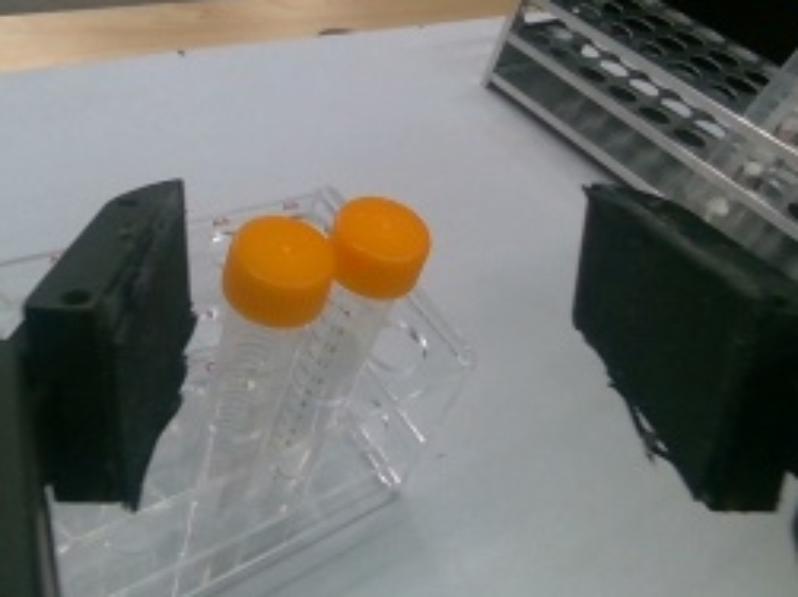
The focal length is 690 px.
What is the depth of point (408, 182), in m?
0.37
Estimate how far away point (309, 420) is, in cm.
17.1
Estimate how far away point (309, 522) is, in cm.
21.9
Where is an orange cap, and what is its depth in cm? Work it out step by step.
Location: (278, 261)
Opposite edges: (224, 271), (332, 271)
Span in the image = 332 - 224 = 108 px
Real span ≈ 2.0 cm
Depth = focal length × real span / span in the image = 690 × 2.0 / 108 = 12.8 cm
